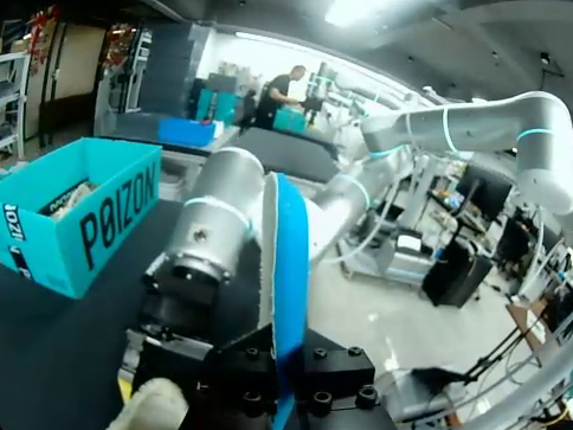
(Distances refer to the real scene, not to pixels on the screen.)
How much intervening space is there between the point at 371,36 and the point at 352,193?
4458mm

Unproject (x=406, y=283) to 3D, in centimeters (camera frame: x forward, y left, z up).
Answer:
(205.4, -110.9, -61.1)

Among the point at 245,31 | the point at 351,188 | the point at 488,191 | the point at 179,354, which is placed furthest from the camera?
the point at 245,31

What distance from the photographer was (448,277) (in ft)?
5.68

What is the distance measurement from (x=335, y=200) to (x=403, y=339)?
4.850 ft

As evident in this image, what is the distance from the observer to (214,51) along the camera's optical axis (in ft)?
12.37

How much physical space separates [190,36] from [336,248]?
2.11m

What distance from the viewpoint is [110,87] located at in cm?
333.1

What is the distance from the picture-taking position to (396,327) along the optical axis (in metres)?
1.53

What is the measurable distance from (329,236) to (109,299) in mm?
412

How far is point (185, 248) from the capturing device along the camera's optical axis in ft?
0.94

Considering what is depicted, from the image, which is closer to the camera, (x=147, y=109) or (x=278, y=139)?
(x=147, y=109)

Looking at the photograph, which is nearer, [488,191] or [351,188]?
[351,188]

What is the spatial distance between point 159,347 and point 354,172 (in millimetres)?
490

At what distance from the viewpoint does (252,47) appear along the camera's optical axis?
148.99 inches

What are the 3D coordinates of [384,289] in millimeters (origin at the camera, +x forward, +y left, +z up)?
(1921, -822, -611)

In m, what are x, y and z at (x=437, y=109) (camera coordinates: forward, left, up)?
(0.420, -0.311, 0.226)

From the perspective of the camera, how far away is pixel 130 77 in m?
3.37

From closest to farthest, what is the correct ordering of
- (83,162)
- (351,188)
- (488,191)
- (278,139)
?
(351,188) → (83,162) → (488,191) → (278,139)

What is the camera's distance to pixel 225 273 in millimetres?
302

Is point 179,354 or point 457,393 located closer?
point 179,354

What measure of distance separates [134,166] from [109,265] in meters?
0.22

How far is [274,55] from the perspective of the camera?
386.6cm
